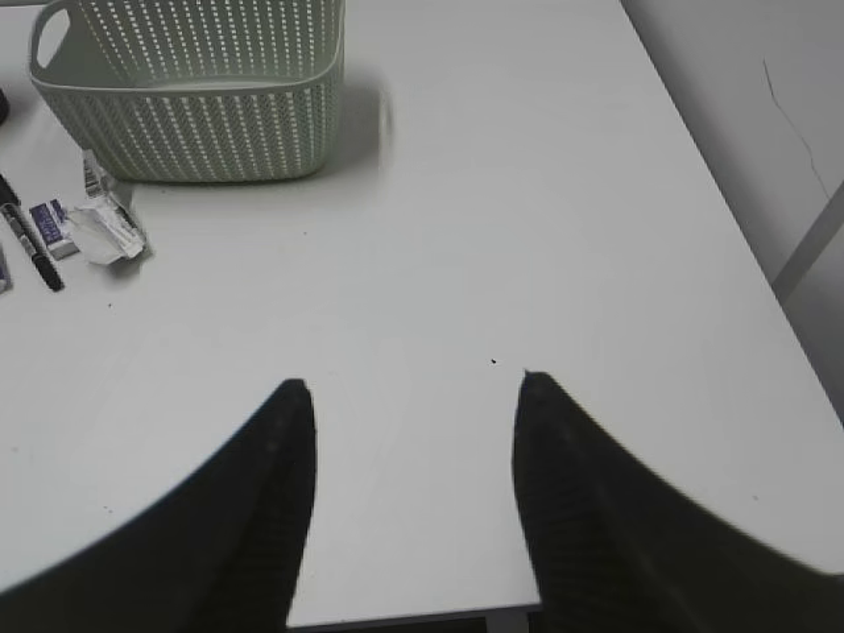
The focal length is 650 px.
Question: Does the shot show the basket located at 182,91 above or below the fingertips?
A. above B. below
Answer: A

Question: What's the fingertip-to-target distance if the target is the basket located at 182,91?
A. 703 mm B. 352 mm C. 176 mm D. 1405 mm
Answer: B

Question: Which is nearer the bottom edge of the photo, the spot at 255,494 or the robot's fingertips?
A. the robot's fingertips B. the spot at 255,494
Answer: B

